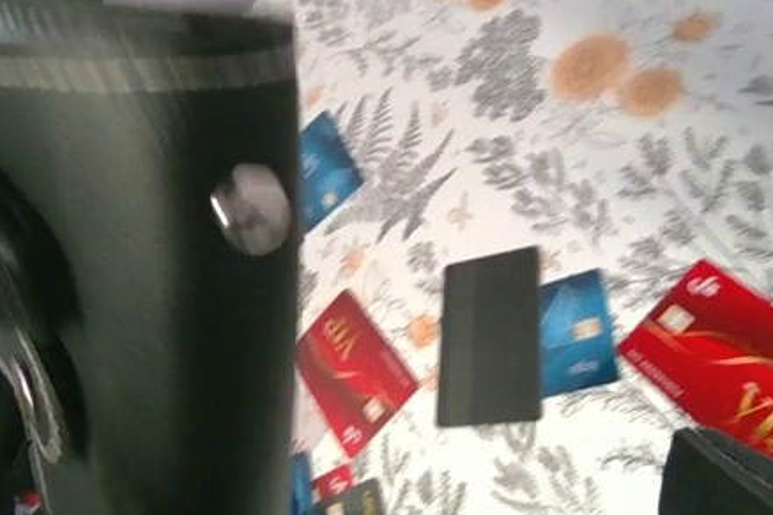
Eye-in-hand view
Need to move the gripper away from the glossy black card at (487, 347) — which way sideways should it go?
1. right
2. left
2
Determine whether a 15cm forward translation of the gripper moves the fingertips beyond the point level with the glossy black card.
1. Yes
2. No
2
